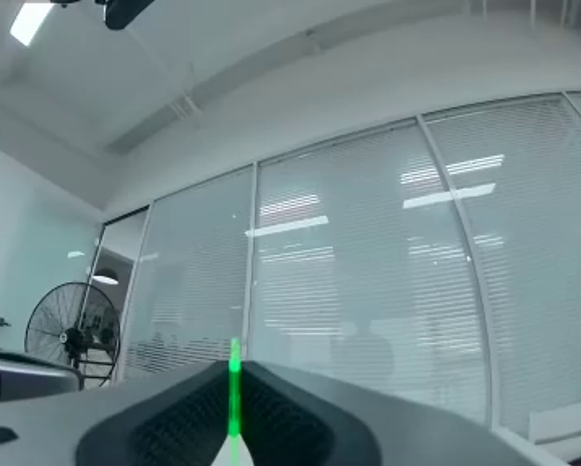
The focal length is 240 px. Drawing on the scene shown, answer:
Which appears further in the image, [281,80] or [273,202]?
[281,80]

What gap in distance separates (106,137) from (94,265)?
1.63 meters

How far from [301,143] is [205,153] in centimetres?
92.1

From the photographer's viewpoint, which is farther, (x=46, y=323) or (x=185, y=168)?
(x=185, y=168)

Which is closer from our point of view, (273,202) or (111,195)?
(273,202)

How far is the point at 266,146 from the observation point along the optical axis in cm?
176.8

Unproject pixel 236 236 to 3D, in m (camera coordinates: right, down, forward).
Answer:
(-0.333, 0.019, 1.490)

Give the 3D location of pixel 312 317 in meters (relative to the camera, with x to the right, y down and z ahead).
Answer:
(0.112, 0.396, 1.139)

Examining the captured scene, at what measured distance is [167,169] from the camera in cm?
215.5

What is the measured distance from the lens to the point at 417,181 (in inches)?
49.91

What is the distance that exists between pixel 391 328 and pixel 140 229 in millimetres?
2187

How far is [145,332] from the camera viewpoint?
1.38m

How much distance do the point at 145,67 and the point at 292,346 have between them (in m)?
2.73

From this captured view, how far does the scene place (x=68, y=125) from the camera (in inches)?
80.86

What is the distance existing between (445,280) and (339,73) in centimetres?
174.4

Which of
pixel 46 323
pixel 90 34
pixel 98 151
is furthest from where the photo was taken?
pixel 98 151

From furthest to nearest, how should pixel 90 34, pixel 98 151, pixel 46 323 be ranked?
pixel 98 151, pixel 90 34, pixel 46 323

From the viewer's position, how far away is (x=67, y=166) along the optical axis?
200.0 cm

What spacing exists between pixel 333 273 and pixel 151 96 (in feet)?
8.30

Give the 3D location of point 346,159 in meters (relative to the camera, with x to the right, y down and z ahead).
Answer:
(0.345, -0.438, 1.488)

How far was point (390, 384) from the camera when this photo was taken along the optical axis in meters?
0.91

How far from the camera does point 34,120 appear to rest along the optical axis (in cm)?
166.4

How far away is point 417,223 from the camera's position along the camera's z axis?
3.856 ft
